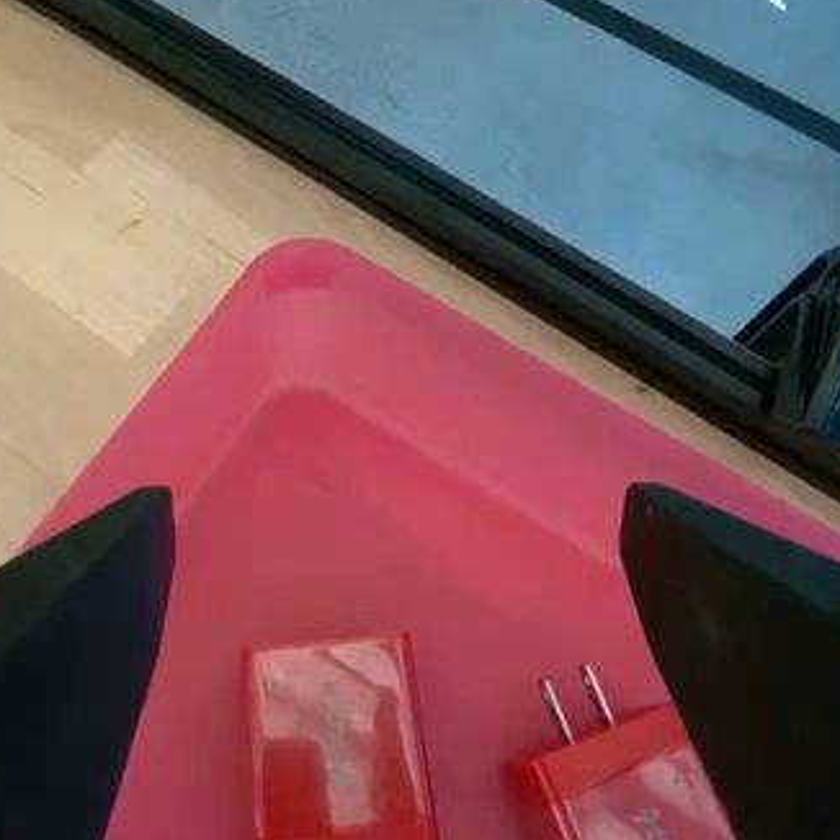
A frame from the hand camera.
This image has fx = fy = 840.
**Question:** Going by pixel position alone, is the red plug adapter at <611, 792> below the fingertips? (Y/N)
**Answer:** Y

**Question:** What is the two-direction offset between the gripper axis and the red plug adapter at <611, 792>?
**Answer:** Right: 6.1 cm, down: 11.8 cm

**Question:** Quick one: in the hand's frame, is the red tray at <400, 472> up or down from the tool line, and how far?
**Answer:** Down: 6.7 cm

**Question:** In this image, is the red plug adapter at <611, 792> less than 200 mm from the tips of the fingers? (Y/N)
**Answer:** Y

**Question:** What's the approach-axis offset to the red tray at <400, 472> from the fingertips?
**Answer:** About 14.8 cm

